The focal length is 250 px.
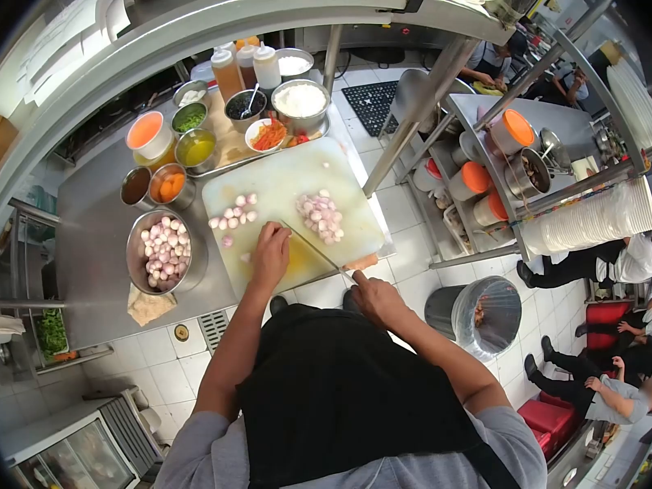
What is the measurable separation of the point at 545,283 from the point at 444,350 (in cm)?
184.5

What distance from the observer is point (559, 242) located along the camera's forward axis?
0.503m

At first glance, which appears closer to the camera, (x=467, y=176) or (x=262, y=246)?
(x=262, y=246)

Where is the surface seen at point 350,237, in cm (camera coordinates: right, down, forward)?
(5.9, -1.6, 59.6)

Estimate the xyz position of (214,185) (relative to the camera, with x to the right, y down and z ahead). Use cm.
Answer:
(-29.0, -15.7, 59.4)

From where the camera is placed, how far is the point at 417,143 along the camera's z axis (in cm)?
115.3

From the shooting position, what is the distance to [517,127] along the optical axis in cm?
56.9

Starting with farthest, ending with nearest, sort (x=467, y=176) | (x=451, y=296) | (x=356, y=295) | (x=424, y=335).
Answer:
(x=451, y=296), (x=467, y=176), (x=356, y=295), (x=424, y=335)

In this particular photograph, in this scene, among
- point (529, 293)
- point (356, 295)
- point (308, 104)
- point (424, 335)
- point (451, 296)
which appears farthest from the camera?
point (529, 293)

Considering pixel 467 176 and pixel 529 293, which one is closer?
pixel 467 176

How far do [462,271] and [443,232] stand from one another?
34.2cm

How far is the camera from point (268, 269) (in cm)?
49.7

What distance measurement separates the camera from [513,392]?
133.4cm

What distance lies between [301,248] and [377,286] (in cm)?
20.1

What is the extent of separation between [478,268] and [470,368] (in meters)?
1.361

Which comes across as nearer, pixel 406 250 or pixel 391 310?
pixel 391 310

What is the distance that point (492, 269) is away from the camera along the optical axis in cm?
146.3

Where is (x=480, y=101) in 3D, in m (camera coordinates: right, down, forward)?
(0.620, -0.590, 0.741)

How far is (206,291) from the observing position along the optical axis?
1.903 feet

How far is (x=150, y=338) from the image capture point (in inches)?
47.62

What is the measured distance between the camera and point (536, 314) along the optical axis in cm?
135.6

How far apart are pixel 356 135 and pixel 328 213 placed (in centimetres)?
121.8

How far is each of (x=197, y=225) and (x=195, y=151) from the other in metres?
0.207
